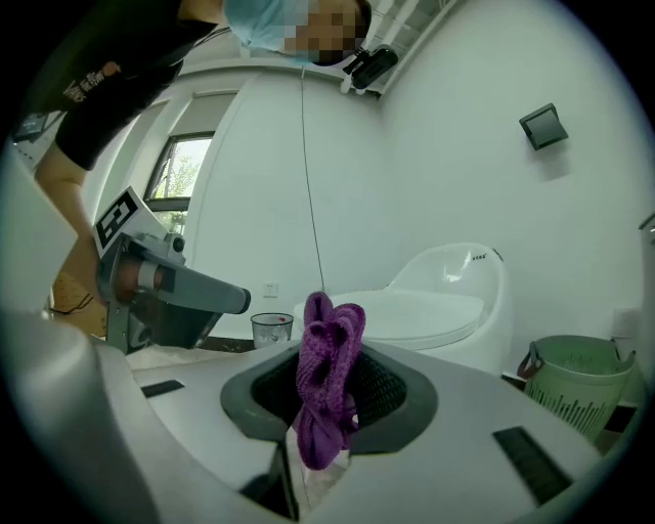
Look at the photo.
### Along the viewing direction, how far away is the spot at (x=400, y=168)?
1144 millimetres

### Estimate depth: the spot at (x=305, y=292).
972 millimetres

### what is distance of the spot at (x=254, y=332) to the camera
726 millimetres

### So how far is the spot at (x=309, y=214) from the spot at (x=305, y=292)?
524 millimetres

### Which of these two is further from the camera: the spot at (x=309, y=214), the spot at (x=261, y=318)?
The spot at (x=309, y=214)

